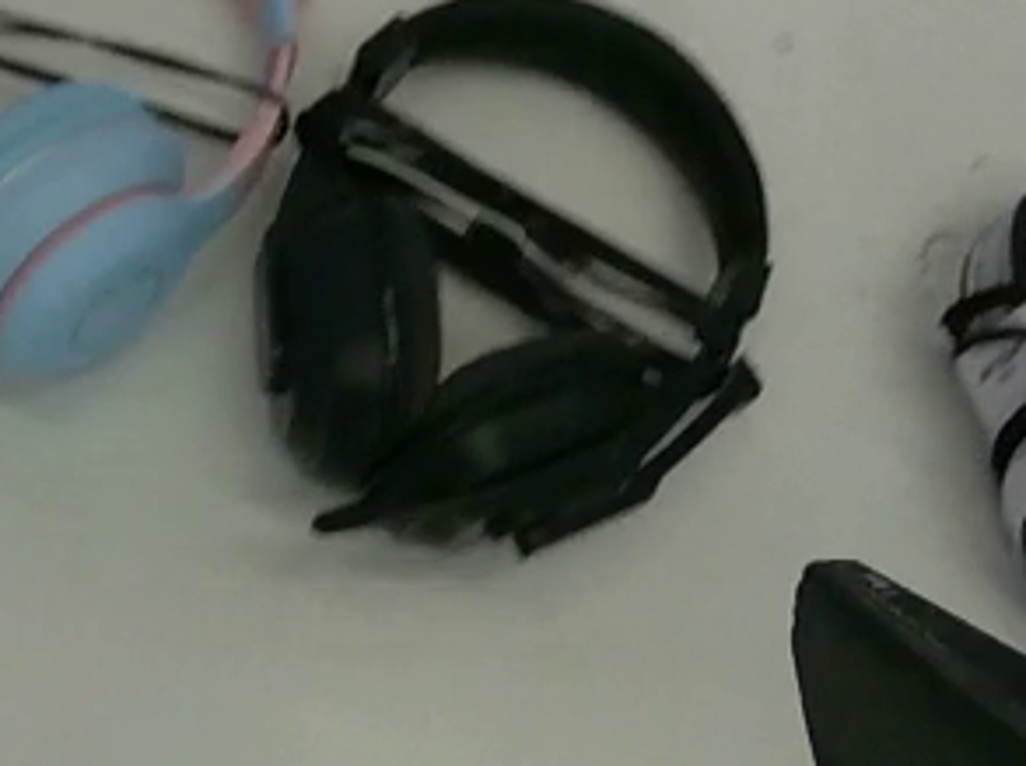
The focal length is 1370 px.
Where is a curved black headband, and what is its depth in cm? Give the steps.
Location: (558, 36)
Endpoints: (375, 33), (767, 235)
Size in pixels = √((767 − 375)² + (235 − 33)²) = 441 px
Real size ≈ 14.7 cm
Distance = focal length × real size ÷ size in pixels = 1370 × 14.7 ÷ 441 = 45.7 cm
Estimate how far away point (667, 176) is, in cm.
49.5
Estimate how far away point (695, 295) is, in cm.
43.4
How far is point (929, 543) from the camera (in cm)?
47.6
